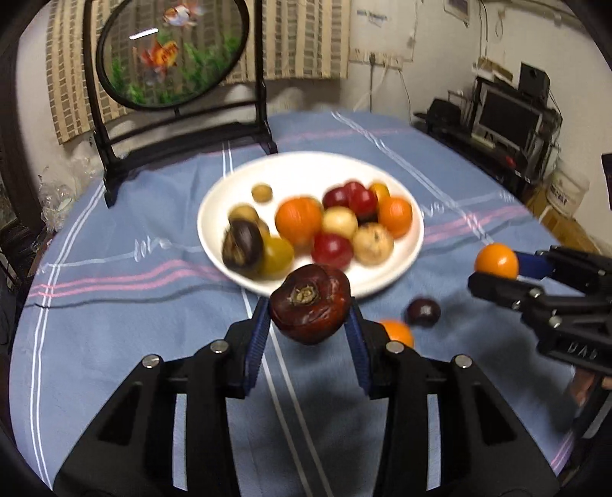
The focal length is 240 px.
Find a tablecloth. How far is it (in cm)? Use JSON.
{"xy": [115, 306], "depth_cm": 18.3}
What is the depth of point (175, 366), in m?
0.070
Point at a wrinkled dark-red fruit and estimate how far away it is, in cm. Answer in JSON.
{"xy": [310, 304], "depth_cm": 10.7}
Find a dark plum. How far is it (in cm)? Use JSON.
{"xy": [423, 312], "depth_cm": 17.4}
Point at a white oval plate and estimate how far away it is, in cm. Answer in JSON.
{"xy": [302, 168], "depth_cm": 34.7}
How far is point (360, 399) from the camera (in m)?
0.144
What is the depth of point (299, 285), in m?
0.115
